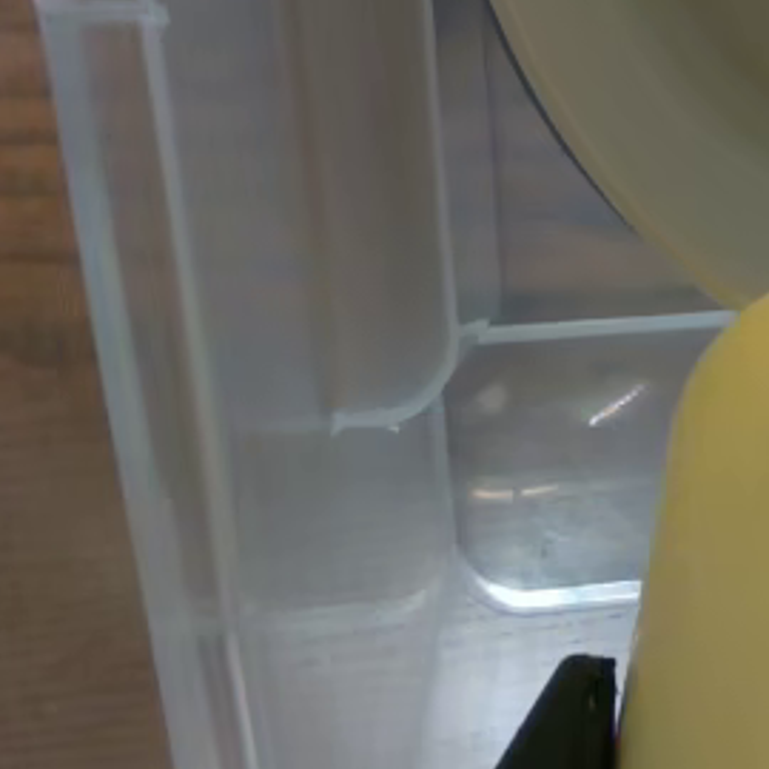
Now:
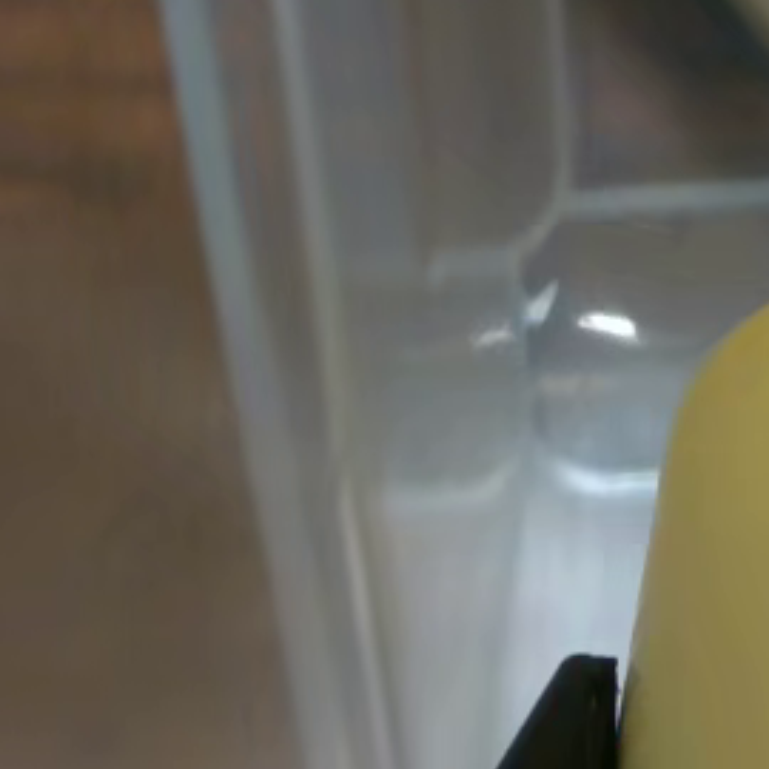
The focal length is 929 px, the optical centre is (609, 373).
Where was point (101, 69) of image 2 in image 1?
[48, 247]
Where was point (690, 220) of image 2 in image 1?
[596, 360]
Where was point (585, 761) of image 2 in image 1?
on the gripper
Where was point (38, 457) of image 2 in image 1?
out of view
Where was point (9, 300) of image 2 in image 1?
out of view
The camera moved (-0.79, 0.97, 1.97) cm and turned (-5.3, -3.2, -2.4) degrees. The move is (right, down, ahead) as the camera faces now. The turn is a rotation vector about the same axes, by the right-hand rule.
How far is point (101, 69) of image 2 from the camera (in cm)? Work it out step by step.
Match in image 1: (48, 247)
Lens distortion: small
With the camera's turn undone = (48, 247) rotated by (5.3, 3.2, 2.4) degrees = (115, 141)
Shift in y = 141 - 69 = 72 px
Pixels from centre = 141 - 373 = -232 px
Depth = (focal length × move down - pixels from centre × move ahead) / shift = (929 × 0.97 - (-232) × 1.97) / 72 = (901.13 - (-457.04)) / 72 = 1358.17 / 72 = 18.9 cm
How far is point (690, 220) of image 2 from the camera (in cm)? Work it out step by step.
Match in image 1: (596, 360)
Lens distortion: small
With the camera's turn undone = (596, 360) rotated by (5.3, 3.2, 2.4) degrees = (650, 274)
Shift in y = 274 - 220 = 54 px
Pixels from centre = 274 - 373 = -99 px
Depth = (focal length × move down - pixels from centre × move ahead) / shift = (929 × 0.97 - (-99) × 1.97) / 54 = (901.13 - (-195.03)) / 54 = 1096.16 / 54 = 20.3 cm
